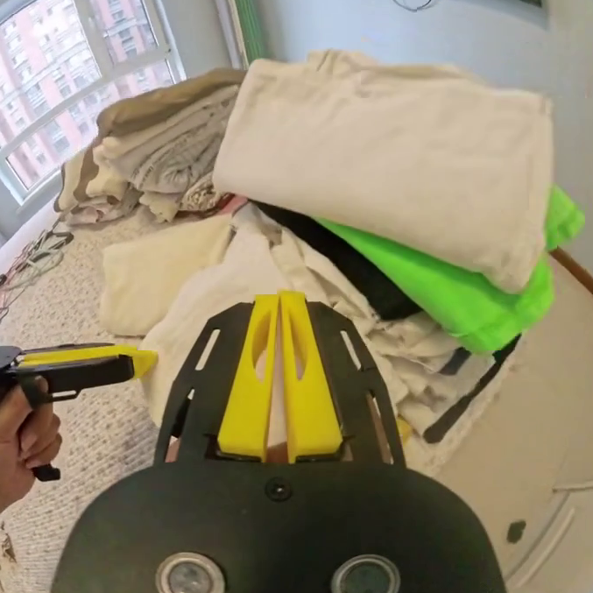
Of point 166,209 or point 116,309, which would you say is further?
point 166,209

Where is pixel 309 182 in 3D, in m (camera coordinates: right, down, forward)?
(0.011, -0.091, 0.183)

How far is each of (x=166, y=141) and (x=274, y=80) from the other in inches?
13.11

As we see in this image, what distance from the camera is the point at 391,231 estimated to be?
0.503ft

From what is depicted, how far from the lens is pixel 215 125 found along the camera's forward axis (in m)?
0.449

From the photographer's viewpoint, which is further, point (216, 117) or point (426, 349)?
point (216, 117)

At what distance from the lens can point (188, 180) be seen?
1.573 ft

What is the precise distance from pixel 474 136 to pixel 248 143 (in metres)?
0.208

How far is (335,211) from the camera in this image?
175 mm

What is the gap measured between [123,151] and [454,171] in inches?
21.65

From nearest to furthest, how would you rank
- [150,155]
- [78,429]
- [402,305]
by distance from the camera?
[402,305] → [78,429] → [150,155]

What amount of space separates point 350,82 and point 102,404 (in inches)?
21.67

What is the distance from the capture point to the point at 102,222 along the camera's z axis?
62.0 cm

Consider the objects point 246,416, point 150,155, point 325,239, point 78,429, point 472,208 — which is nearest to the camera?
point 246,416

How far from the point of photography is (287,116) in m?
0.204

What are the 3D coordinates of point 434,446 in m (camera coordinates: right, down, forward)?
(0.175, 0.184, 0.244)

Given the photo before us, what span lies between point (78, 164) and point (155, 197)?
35.9cm

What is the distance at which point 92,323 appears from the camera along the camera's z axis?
1.333 feet

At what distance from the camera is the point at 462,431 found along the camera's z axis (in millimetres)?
255

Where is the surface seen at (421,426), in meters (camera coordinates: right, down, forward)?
(0.134, 0.136, 0.219)

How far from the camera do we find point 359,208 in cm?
16.2

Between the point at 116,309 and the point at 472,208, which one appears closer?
the point at 472,208

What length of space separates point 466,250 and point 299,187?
13.2cm
